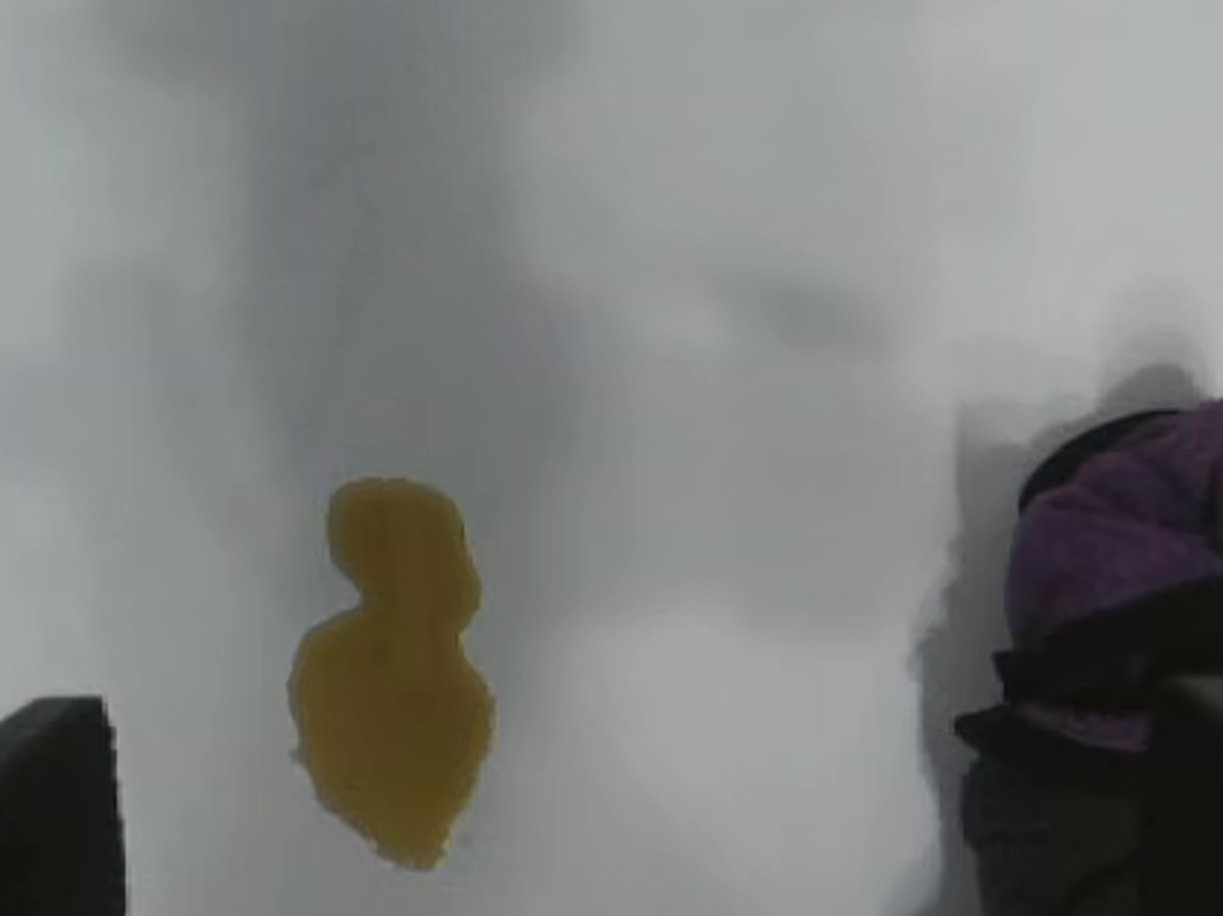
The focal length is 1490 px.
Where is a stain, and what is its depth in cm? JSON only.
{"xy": [395, 710], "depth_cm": 28.7}
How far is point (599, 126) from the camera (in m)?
0.280
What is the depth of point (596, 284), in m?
0.279
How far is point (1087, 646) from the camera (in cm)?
21.5
